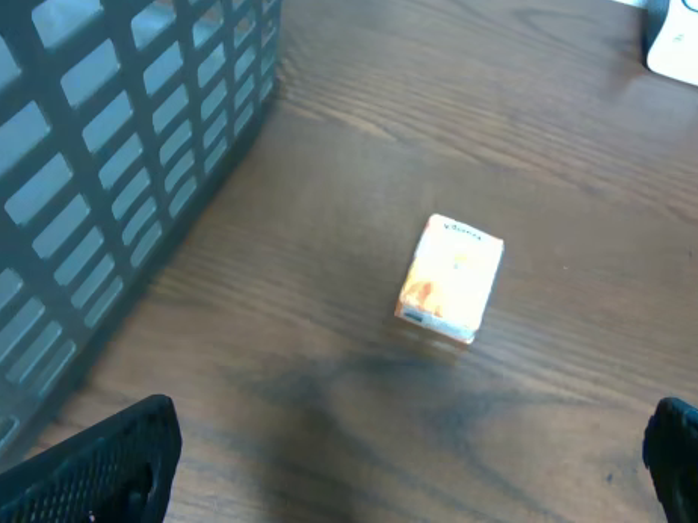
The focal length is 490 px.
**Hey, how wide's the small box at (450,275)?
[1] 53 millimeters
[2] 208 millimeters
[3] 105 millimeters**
[1] 53 millimeters

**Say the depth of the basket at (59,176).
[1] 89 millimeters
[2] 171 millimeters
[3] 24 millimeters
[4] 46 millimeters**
[2] 171 millimeters

